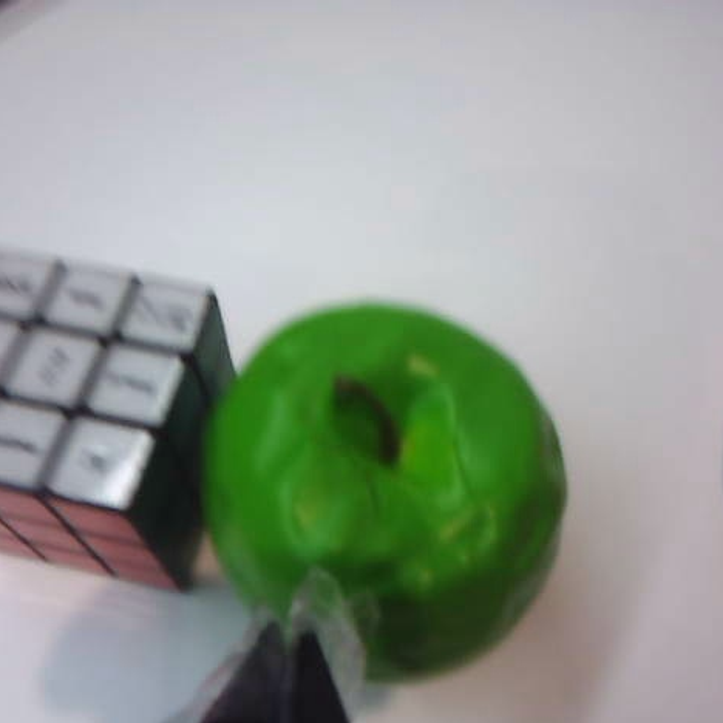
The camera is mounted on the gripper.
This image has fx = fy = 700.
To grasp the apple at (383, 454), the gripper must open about 74mm.
